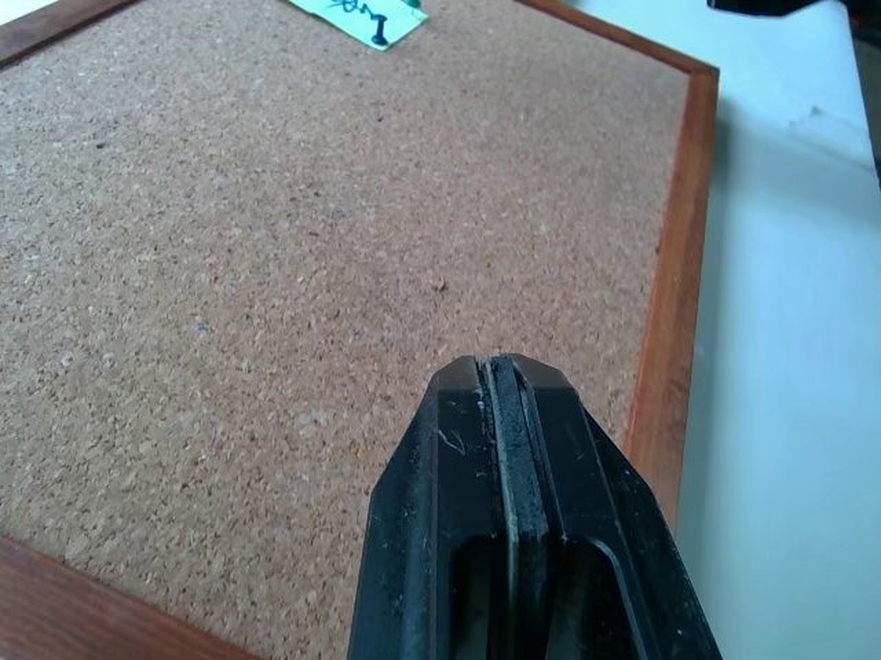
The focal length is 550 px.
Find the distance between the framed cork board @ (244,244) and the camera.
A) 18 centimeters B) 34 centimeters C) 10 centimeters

A)

